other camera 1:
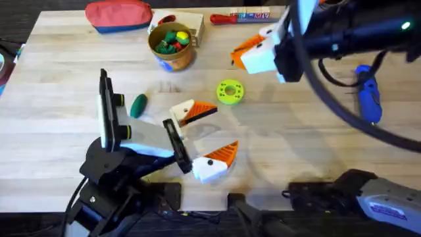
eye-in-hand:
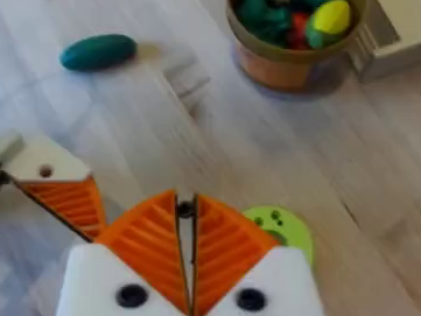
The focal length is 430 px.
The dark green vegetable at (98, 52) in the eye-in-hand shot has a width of 41 millimeters.
